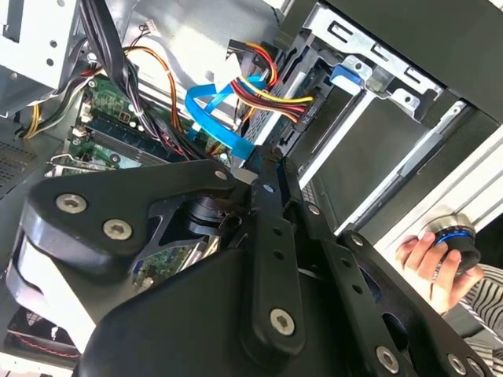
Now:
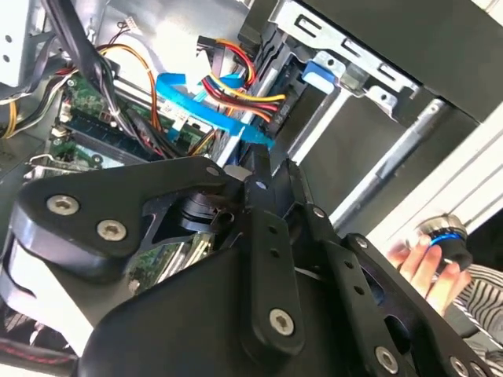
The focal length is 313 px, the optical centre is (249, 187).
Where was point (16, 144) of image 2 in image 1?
[37, 144]
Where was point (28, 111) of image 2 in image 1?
[49, 111]
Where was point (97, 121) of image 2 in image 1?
[117, 121]
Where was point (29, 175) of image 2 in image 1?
[50, 174]
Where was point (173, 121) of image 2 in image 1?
[192, 122]
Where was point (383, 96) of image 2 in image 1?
[407, 99]
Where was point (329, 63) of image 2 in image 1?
[357, 66]
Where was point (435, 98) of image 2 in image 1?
[458, 100]
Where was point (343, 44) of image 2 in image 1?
[373, 49]
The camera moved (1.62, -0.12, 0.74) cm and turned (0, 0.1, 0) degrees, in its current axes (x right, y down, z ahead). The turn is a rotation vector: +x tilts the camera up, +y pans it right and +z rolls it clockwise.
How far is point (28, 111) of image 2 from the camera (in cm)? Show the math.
Same point in image 1: (49, 111)
Lens distortion: small
Corrected for the turn = (49, 111) rotated by (0, -0.1, 0) degrees = (48, 111)
Disparity in x = 48 - 28 = 20 px
Pixels from centre = 48 - 249 = -201 px
Depth = (focal length * move right - pixels from centre * move ahead) / disparity = (313 * 1.62 - (-201) * 0.74) / 20 = (507.06 - (-148.74)) / 20 = 655.8 / 20 = 32.8 cm
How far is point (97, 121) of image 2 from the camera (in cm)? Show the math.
Same point in image 1: (117, 121)
Lens distortion: small
Corrected for the turn = (117, 121) rotated by (0, -0.1, 0) degrees = (116, 121)
Disparity in x = 116 - 97 = 19 px
Pixels from centre = 116 - 249 = -133 px
Depth = (focal length * move right - pixels from centre * move ahead) / disparity = (313 * 1.62 - (-133) * 0.74) / 19 = (507.06 - (-98.42)) / 19 = 605.48 / 19 = 31.9 cm
